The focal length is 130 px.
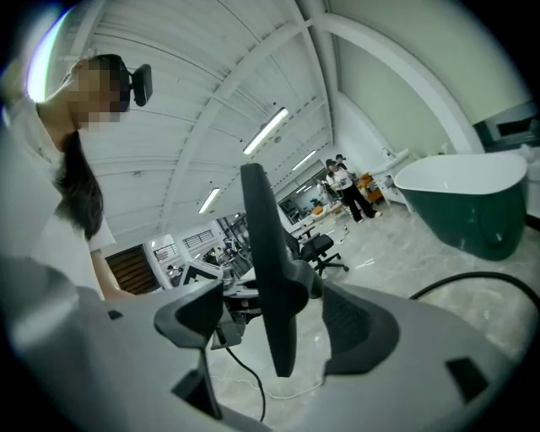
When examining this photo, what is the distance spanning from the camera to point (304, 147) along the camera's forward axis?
406.1 centimetres

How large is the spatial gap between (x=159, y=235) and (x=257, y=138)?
3931 mm

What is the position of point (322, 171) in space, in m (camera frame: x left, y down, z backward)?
(-1.850, -1.633, -4.218)

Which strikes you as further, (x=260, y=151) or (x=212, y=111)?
(x=260, y=151)

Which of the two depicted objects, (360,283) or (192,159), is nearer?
(360,283)

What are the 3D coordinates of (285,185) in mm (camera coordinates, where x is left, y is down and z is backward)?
(-558, -1224, -4729)

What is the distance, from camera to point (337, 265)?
1.46m

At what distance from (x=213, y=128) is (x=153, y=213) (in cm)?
259.8

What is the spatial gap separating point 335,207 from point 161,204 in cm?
456.6

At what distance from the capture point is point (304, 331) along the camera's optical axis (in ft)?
3.00

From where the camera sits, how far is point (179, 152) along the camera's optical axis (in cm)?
177.4

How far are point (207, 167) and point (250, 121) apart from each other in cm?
133.7

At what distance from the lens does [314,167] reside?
427.6 centimetres

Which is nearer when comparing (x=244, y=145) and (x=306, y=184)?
(x=244, y=145)

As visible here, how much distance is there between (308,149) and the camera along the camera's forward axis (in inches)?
159.15

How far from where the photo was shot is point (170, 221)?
3.31m

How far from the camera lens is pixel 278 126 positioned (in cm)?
264.0

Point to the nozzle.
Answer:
(271, 252)
